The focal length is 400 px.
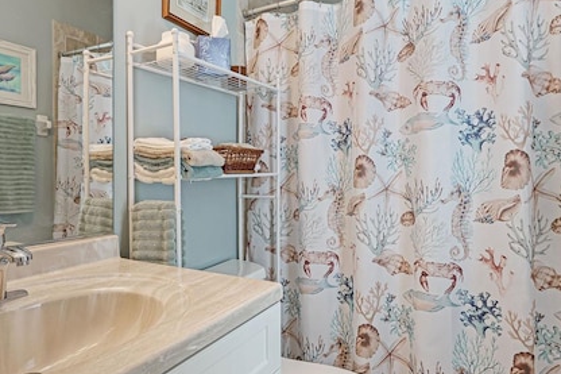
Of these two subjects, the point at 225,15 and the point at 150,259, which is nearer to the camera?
the point at 150,259

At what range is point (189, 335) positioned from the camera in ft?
2.00

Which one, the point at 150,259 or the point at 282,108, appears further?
the point at 282,108

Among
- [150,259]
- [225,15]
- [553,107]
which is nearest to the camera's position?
[150,259]

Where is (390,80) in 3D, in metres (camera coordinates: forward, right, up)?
(1.57, 0.42, 0.41)

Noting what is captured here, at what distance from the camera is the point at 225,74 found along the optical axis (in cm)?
143

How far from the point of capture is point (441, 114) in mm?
1499

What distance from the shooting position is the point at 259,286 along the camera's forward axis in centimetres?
87

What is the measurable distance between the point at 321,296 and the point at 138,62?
3.83ft

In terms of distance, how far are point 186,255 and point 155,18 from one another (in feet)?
2.68

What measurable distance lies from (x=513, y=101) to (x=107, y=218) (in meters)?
1.37

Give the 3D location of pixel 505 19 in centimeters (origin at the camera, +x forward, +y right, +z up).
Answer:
(143, 77, 58)

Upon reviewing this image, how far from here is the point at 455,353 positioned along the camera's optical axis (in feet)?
4.94

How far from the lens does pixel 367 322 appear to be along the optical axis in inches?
63.6

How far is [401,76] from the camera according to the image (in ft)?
5.13

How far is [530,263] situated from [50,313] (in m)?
1.44

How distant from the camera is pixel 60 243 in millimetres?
971

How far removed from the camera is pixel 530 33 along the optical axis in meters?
1.41

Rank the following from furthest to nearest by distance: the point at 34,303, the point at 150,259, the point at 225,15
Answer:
1. the point at 225,15
2. the point at 150,259
3. the point at 34,303

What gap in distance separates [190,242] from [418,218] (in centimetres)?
85

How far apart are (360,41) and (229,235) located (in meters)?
0.96

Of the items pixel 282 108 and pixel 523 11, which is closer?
pixel 523 11

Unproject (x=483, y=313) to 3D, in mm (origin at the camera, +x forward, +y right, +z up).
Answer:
(1464, 698, -439)
